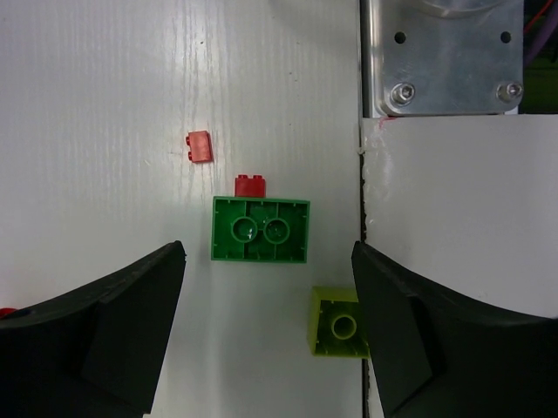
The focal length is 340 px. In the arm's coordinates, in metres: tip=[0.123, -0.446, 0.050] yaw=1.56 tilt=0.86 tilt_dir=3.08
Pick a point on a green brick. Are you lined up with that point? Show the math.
Green brick: at (255, 230)
Spot straight below the gripper: (266, 245)
Gap right in the picture ≈ -0.006 m
Gap up in the picture ≈ 0.008 m
Picture right, in the arm's axes = (cos(yaw), sin(yaw)) = (cos(1.56), sin(1.56)) = (0.011, 1.000)
Picture up, in the arm's axes = (-sin(yaw), cos(yaw)) = (-1.000, 0.011)
Move = gap right × picture right + gap up × picture up = -0.006 × (0.011, 1.000) + 0.008 × (-1.000, 0.011) = (-0.008, -0.006) m
Goal = tip + move = (0.123, -0.446) + (-0.008, -0.006) = (0.115, -0.452) m
Length of the move = √((-0.008)² + (-0.006)²) = 0.010 m
Lined up (within 0.02 m)? 0.010 < 0.02, so yes
